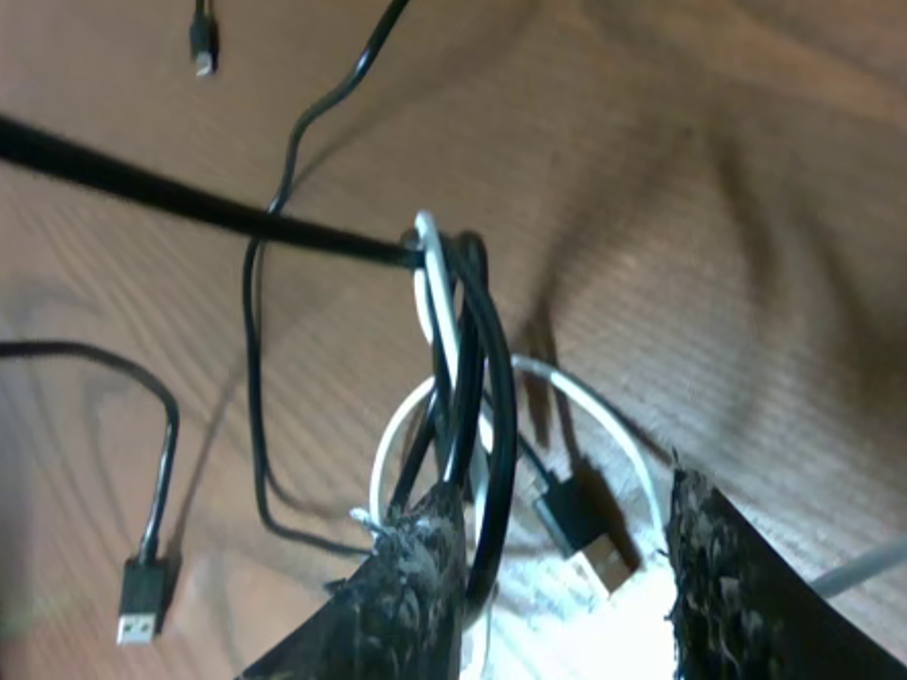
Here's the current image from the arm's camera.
Q1. how far r the fingers from the small black plug near (203,33)
Give it in millimetres.
A1. about 279 mm

